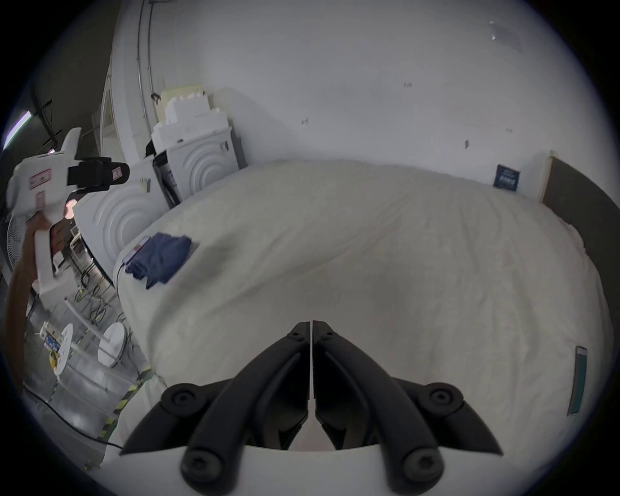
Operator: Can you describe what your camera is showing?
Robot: A closed black gripper points towards a bed-like surface covered with a pale sheet, with a crumpled dark-blue cloth on its left side, a white wall behind it and white equipment to the left.
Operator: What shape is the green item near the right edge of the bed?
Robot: A long, thin rectangle
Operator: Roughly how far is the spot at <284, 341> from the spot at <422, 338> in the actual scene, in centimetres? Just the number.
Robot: 22.2
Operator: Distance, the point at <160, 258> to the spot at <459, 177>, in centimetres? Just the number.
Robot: 137.2
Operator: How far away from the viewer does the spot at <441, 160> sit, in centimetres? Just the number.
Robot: 76.9
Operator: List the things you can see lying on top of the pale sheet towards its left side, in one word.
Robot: cloth
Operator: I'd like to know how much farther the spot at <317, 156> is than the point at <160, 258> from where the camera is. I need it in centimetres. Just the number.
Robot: 73.4
